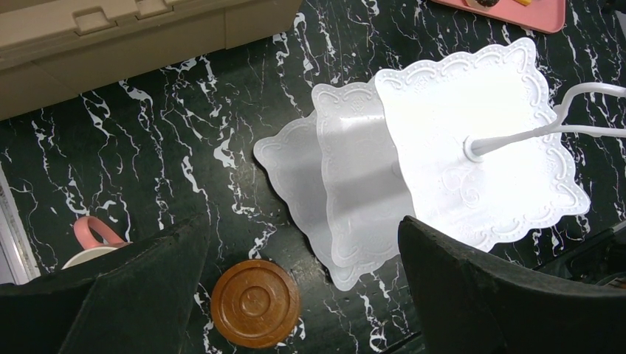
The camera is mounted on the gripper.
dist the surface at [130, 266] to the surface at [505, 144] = 23.1 centimeters
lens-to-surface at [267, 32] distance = 45.4 centimeters
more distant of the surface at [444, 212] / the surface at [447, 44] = The surface at [447, 44]
